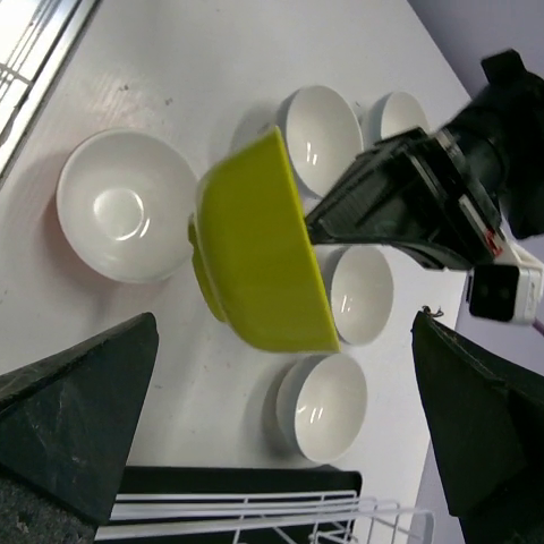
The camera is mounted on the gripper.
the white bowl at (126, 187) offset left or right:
6 in to the left
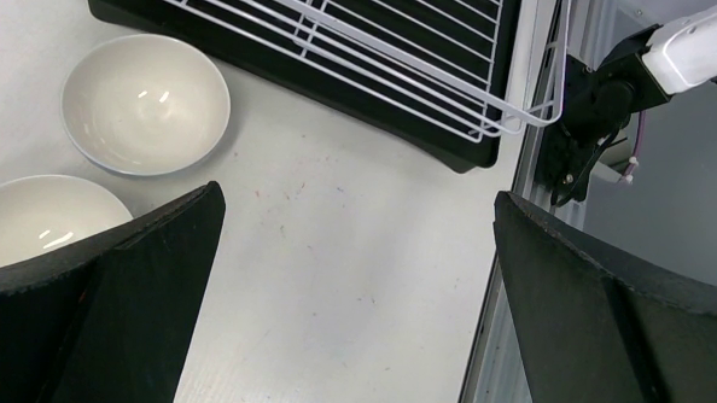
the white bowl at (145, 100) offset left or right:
7 in to the left
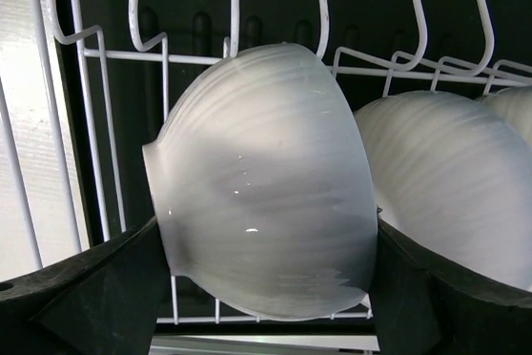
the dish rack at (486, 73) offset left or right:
5 in to the right
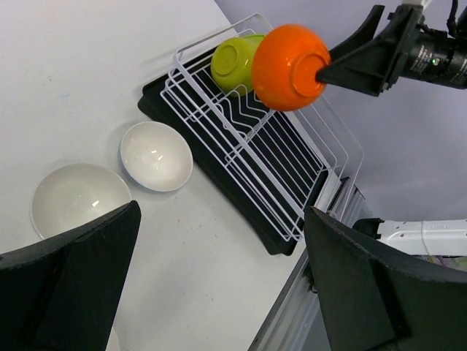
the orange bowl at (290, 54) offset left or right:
3 in to the right
